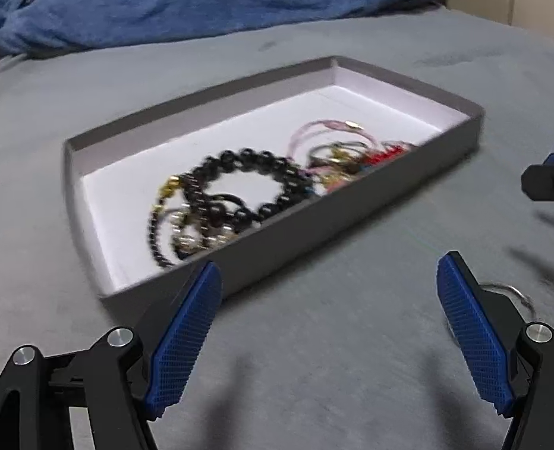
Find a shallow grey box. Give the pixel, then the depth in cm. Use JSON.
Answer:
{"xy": [367, 204], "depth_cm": 20.1}

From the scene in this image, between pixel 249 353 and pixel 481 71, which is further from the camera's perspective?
pixel 481 71

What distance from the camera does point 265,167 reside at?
0.255m

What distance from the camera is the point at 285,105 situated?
0.346 metres

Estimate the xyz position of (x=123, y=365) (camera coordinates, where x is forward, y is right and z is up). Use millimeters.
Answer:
(73, -35, -32)

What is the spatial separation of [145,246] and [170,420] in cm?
10.8

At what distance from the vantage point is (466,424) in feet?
0.373

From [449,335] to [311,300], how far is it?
0.067m

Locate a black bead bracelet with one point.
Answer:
(245, 185)

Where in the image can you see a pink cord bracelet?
(325, 133)

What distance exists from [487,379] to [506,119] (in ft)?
1.069

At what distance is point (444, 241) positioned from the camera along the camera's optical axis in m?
0.192

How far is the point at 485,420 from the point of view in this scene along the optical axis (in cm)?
11.2

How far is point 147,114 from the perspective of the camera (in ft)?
0.945

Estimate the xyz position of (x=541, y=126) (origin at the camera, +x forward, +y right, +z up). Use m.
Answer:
(0.285, 0.262, 0.090)

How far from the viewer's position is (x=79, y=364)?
0.256ft

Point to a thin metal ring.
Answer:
(509, 295)

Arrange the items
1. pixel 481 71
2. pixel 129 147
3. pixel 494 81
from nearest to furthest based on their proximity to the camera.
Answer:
pixel 129 147, pixel 494 81, pixel 481 71

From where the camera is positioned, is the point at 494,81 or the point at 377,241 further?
the point at 494,81

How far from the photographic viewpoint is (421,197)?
22.4cm

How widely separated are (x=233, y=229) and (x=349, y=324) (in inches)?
3.28
